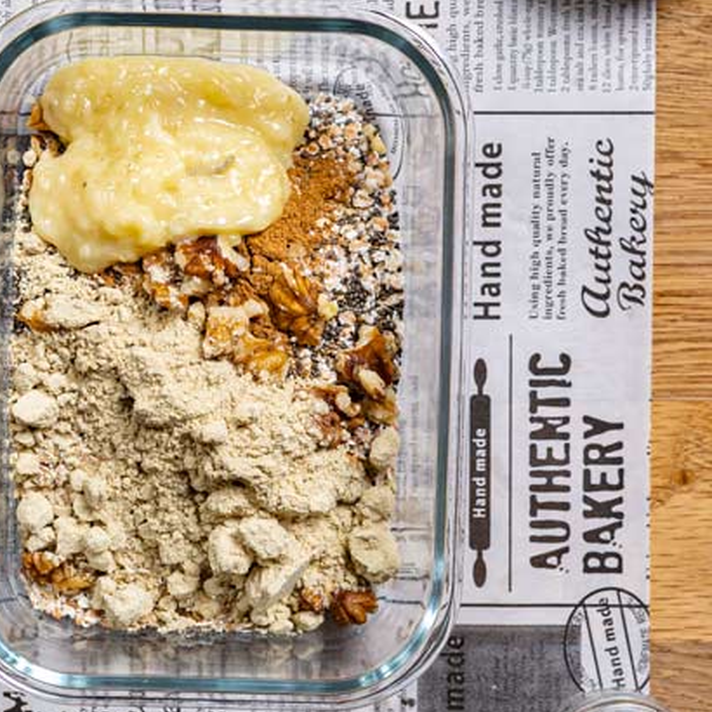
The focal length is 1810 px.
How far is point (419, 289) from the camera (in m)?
0.553
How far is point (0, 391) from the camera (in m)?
0.552
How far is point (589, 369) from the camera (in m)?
0.579
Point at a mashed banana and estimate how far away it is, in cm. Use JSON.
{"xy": [160, 155], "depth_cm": 52.9}
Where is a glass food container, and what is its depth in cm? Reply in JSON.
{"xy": [426, 353], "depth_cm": 55.4}
